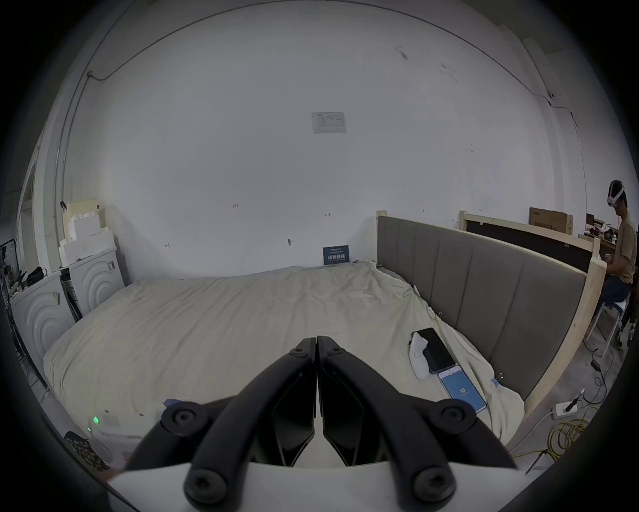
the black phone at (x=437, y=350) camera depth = 421 millimetres
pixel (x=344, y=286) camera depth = 887 millimetres
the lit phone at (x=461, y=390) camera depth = 288 millimetres
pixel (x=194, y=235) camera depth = 1174 millimetres
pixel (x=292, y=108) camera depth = 1013 millimetres
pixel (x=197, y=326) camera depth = 621 millimetres
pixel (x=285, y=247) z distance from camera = 1264 millimetres
